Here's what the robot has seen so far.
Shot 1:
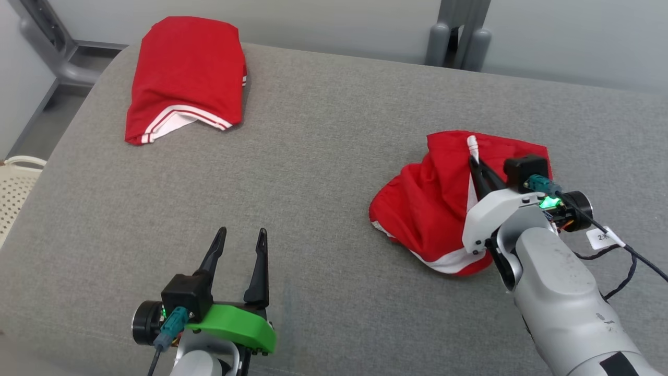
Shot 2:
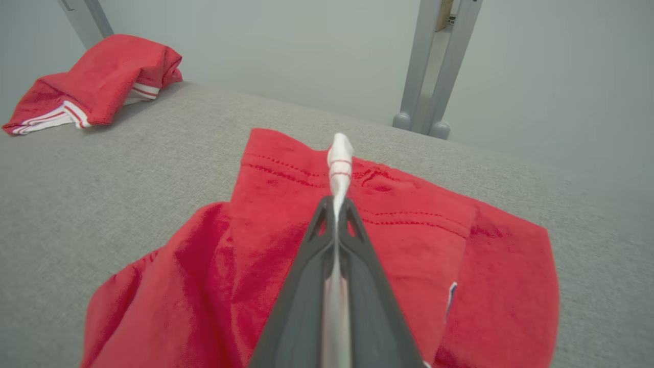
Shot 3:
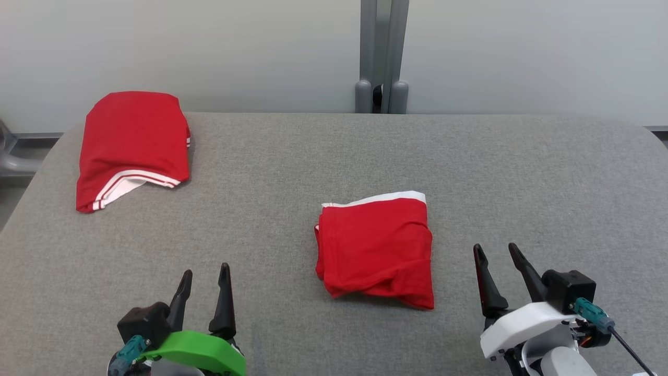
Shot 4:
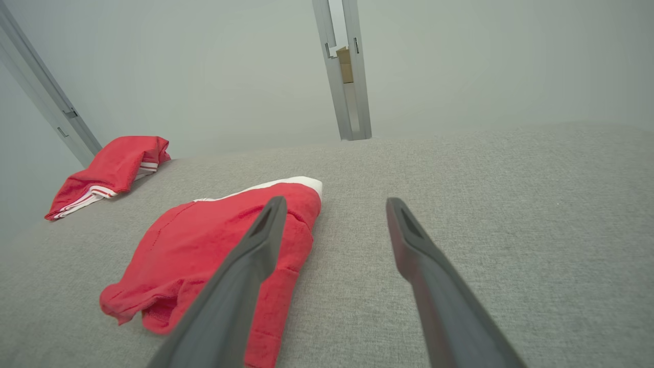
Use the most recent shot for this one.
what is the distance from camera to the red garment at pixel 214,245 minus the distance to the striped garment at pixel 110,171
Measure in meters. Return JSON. {"estimate_m": -0.249}
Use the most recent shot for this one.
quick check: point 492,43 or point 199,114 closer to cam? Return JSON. {"estimate": "point 492,43"}
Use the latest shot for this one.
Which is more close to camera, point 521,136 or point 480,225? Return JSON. {"estimate": "point 480,225"}
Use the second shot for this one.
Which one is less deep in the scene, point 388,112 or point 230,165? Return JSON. {"estimate": "point 230,165"}
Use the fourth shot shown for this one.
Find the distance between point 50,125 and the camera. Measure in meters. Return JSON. {"estimate_m": 0.797}
